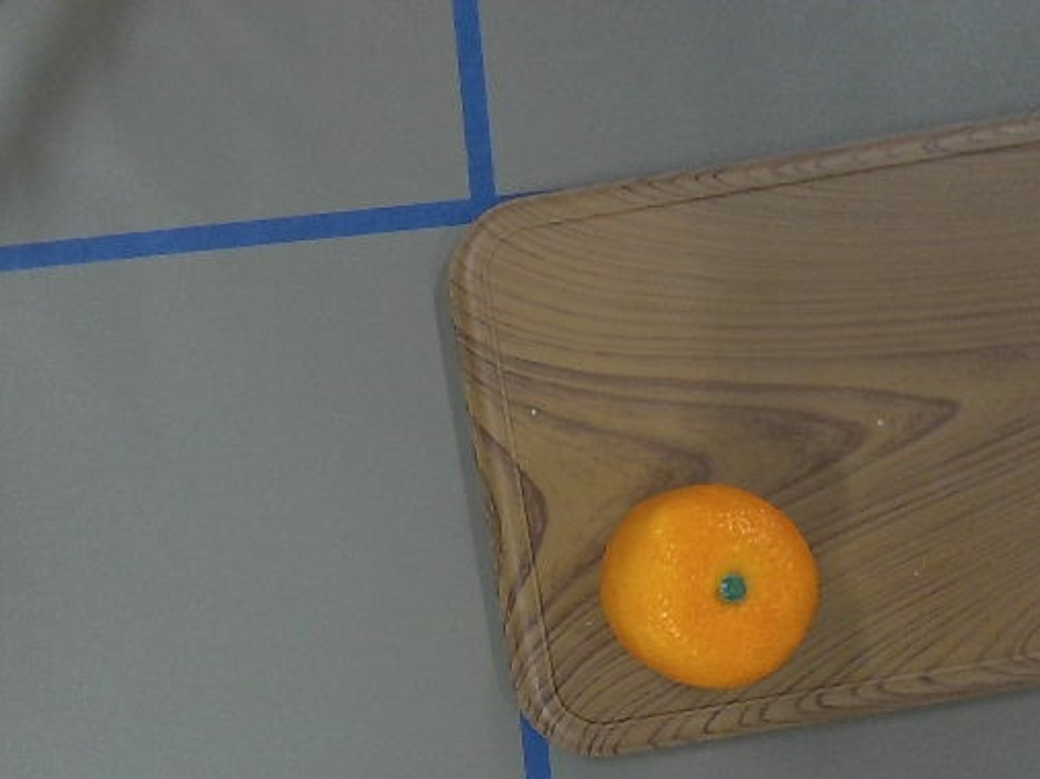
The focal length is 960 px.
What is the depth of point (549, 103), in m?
0.380
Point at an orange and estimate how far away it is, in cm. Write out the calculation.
Pixel: (708, 574)
Endpoints: (613, 537), (805, 632)
Size in the image = √((805 - 613)² + (632 - 537)²) = 214 px
Physical size ≈ 7.0 cm
Distance from the camera = focal length × physical size / size in the image = 960 × 7.0 / 214 = 31.4 cm
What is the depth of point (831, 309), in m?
0.366
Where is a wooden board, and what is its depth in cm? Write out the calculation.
Pixel: (831, 334)
Endpoints: (755, 164), (846, 713)
Size in the image = √((846 - 755)² + (713 - 164)²) = 556 px
Physical size ≈ 21.3 cm
Distance from the camera = focal length × physical size / size in the image = 960 × 21.3 / 556 = 36.8 cm
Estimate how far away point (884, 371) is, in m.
0.365
